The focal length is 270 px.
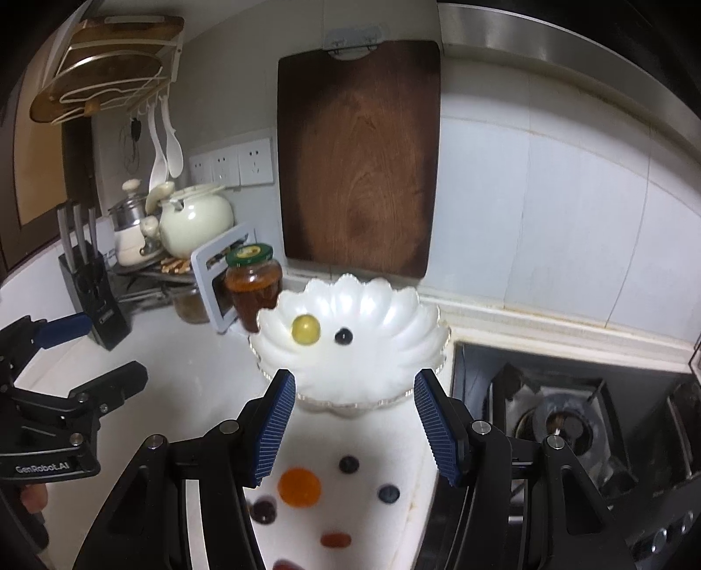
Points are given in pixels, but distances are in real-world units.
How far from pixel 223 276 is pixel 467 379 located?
44.4 cm

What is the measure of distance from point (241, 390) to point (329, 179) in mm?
357

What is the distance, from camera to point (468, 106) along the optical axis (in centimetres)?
29.7

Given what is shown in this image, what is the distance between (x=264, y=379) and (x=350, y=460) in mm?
187

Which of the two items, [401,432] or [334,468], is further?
[401,432]

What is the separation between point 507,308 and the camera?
0.445 m

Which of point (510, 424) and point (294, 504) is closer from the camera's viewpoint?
point (294, 504)

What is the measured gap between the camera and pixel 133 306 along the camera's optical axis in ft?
1.832

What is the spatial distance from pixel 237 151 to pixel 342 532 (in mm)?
636

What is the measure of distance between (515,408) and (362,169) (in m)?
0.417

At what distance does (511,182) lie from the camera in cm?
33.6

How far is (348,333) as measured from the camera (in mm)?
428

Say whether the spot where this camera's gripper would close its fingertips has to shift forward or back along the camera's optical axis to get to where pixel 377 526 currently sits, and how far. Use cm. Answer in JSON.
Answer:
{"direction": "forward", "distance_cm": 7.4}

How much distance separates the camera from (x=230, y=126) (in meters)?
0.427

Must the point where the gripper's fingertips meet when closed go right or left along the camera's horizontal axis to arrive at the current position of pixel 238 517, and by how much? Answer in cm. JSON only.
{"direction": "left", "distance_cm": 2.7}

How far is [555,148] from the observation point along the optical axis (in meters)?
0.277

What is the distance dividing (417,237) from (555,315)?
313 millimetres

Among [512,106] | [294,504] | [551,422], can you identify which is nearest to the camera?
[294,504]

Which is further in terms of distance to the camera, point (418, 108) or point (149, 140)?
point (149, 140)

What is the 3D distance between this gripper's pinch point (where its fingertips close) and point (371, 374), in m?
0.262

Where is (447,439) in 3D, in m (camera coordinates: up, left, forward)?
(-0.044, -0.029, 0.074)

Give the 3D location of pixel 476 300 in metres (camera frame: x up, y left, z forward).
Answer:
(0.002, -0.225, 0.462)

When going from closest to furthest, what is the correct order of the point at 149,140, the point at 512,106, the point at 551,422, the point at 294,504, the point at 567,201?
the point at 294,504 → the point at 551,422 → the point at 512,106 → the point at 567,201 → the point at 149,140

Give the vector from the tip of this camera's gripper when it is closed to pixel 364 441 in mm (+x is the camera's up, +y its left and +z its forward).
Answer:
(-133, -12, 167)

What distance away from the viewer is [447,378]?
377 millimetres

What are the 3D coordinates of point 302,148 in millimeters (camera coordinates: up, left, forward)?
(253, 86, 392)

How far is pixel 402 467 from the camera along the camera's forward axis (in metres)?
0.264
